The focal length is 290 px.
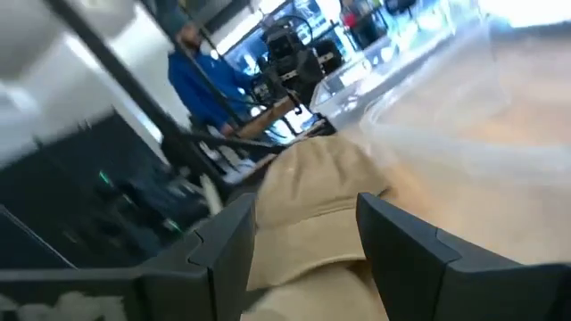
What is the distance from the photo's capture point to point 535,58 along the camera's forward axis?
42.7 centimetres

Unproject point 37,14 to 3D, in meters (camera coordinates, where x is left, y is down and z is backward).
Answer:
(2.603, -1.536, -3.029)

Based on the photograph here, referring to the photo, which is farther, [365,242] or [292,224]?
[292,224]

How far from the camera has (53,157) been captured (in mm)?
2626

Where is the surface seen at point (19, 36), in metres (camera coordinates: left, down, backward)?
(2.784, -1.308, -3.024)

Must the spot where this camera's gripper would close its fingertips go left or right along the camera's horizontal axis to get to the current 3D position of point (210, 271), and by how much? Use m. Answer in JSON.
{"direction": "left", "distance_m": 0.025}

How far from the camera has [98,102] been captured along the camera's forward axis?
11.351ft

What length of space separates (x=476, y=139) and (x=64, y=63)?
4.104 metres

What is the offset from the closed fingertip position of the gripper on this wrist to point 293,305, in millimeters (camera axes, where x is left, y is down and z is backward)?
(2, 114, -155)

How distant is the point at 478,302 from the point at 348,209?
0.952 ft

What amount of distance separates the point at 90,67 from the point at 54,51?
349mm

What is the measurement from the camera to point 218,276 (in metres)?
0.061

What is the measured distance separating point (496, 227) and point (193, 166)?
0.690 m

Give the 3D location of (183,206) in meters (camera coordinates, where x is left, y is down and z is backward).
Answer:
(0.323, 0.146, -0.926)

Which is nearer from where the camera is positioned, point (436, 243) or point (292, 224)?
point (436, 243)

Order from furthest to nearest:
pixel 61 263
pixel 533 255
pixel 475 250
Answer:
pixel 61 263 > pixel 533 255 > pixel 475 250

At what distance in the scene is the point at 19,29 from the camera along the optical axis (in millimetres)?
3007

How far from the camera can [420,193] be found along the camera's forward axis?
1.185 ft

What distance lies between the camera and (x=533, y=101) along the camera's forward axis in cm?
35.9

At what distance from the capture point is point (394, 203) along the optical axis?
1.236 feet

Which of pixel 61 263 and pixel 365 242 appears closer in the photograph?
pixel 365 242

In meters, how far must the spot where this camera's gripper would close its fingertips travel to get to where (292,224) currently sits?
0.247

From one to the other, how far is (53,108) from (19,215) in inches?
58.35

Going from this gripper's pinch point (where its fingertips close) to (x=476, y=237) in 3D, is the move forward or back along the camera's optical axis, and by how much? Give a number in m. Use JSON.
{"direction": "forward", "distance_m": 0.156}

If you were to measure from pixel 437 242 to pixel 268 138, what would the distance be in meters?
1.920

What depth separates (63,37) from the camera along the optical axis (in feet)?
10.449

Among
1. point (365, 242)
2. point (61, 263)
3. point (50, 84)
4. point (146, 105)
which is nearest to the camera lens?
point (365, 242)
